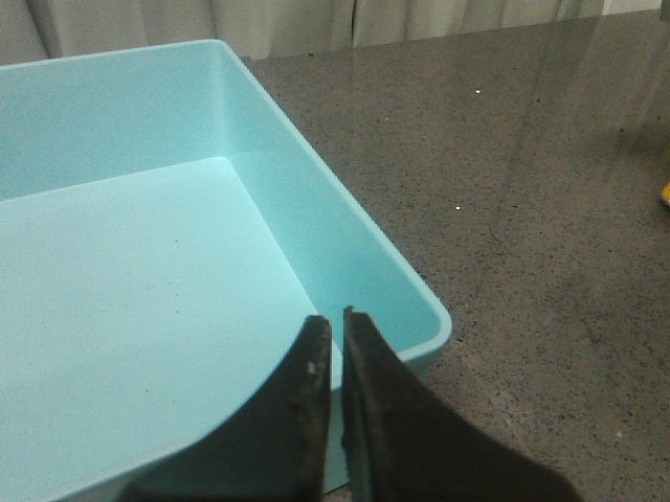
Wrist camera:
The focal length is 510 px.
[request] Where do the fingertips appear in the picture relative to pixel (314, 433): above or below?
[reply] Above.
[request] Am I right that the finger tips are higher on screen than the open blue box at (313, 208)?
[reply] No.
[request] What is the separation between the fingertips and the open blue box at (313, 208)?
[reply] 0.178 metres.
